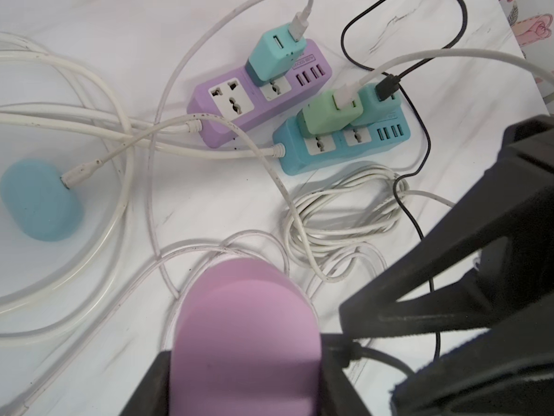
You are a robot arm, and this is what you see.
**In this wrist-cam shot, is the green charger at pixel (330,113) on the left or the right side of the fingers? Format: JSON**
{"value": "right"}

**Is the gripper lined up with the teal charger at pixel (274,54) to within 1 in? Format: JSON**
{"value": false}

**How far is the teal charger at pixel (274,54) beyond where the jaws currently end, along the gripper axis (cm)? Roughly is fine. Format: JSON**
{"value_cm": 22}

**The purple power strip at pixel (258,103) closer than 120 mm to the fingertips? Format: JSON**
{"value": false}

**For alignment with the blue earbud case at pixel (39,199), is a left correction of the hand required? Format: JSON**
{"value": true}

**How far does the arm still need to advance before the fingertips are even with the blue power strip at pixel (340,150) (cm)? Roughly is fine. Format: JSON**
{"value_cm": 24}

